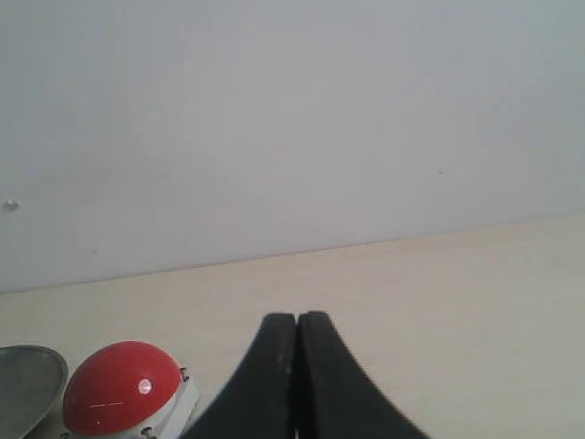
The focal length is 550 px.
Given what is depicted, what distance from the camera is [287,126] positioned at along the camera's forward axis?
2.083 feet

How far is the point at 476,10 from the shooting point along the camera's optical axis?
56.7cm

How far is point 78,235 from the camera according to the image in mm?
721

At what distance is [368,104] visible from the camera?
0.617m

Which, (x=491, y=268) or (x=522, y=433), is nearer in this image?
(x=522, y=433)

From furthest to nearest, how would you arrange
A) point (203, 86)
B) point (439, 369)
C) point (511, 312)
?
point (203, 86), point (511, 312), point (439, 369)

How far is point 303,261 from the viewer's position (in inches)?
26.79

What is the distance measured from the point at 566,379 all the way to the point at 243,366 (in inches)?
15.60

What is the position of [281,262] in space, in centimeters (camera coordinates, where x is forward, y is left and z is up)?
(68.8, 1.3, -5.4)

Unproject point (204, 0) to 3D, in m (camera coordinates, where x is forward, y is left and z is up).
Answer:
(0.581, 0.093, 0.231)

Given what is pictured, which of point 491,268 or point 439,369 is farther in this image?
point 491,268

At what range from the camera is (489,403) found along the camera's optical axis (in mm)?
409

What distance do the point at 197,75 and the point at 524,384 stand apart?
443 mm

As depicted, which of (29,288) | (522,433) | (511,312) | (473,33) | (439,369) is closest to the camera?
(522,433)

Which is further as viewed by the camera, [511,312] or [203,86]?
[203,86]

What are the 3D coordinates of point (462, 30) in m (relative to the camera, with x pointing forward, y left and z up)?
(0.576, -0.178, 0.197)

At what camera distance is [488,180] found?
64.7 cm

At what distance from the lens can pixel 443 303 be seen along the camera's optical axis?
53.9cm

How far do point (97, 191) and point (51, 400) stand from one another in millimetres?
277

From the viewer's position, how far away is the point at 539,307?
19.85 inches

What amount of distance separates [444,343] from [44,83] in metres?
0.514

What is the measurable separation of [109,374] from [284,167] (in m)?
0.322

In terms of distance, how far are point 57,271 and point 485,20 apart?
23.92 inches
